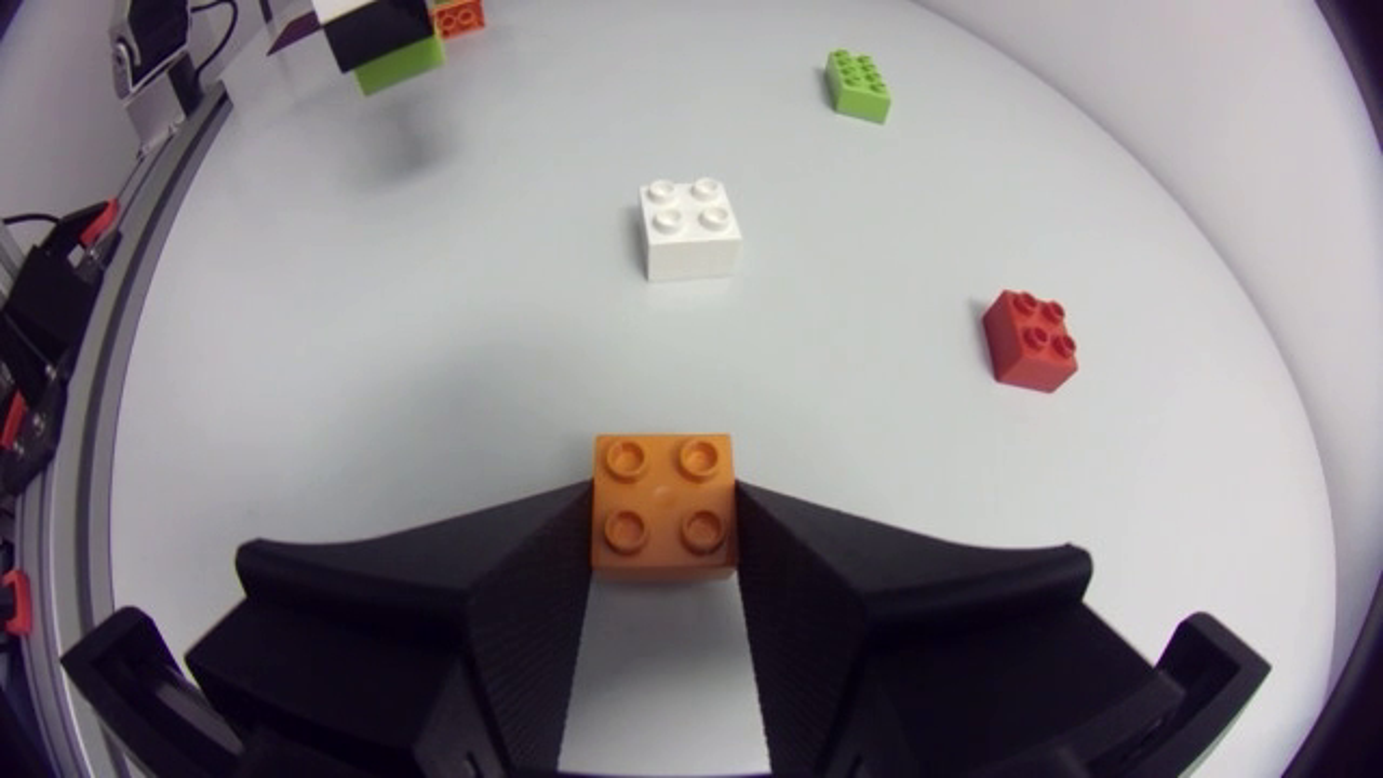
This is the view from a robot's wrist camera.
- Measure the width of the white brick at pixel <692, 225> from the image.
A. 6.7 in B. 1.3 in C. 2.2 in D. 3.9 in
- B.
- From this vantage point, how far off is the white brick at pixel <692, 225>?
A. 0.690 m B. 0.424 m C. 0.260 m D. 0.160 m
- D.
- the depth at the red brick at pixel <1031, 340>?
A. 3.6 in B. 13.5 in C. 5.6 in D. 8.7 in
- C.
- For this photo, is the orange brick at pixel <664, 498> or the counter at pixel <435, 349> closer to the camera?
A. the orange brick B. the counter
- A.
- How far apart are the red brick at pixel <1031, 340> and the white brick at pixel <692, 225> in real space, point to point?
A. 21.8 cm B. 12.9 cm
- B.
